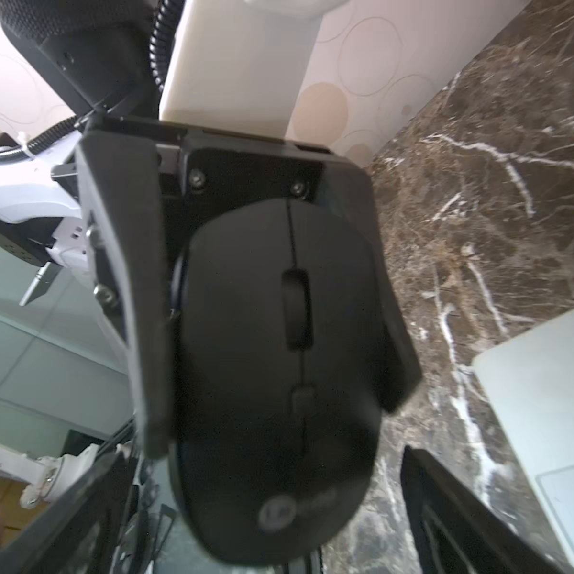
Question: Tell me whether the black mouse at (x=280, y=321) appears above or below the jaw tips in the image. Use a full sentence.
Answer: The black mouse at (x=280, y=321) appears above the jaw tips in the image.

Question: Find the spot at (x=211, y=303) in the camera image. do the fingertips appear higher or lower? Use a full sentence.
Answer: The fingertips are lower in the camera image.

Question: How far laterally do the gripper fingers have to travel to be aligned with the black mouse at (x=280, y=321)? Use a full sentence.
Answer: Compared with the fingertips, the black mouse at (x=280, y=321) sits off to the side by 3 millimeters to the right.

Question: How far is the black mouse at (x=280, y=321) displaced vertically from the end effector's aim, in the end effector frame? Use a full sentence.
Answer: In the eye-in-hand camera, the up/down gap between the gripper's aim and the black mouse at (x=280, y=321) is 48 millimeters up.

